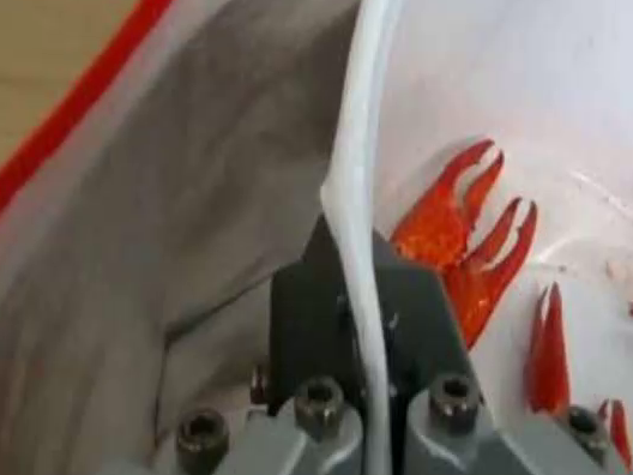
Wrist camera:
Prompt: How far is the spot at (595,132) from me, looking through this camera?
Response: 24.0 centimetres

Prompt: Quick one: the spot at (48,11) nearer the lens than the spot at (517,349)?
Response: No

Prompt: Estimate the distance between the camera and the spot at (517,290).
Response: 22.7 centimetres

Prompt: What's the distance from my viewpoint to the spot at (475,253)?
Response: 22.5 centimetres

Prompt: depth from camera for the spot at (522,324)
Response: 22.4 centimetres

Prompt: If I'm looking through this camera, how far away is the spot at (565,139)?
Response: 24.2 centimetres

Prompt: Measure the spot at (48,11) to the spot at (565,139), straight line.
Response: 44.2 centimetres

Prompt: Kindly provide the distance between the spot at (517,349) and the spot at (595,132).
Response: 7.6 centimetres

